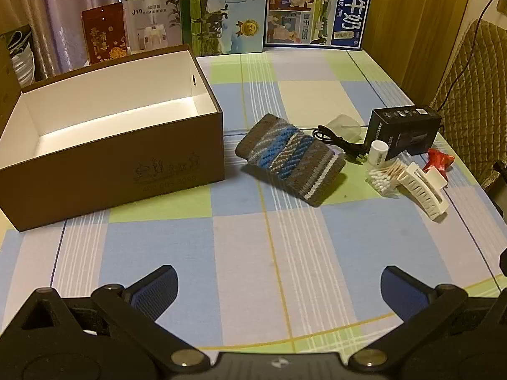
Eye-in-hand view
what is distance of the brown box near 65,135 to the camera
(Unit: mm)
483 millimeters.

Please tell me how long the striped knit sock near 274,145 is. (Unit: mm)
137 millimeters.

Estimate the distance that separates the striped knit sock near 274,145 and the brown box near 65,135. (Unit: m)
0.406 meters.

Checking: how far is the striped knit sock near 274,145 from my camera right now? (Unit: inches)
16.8 inches.

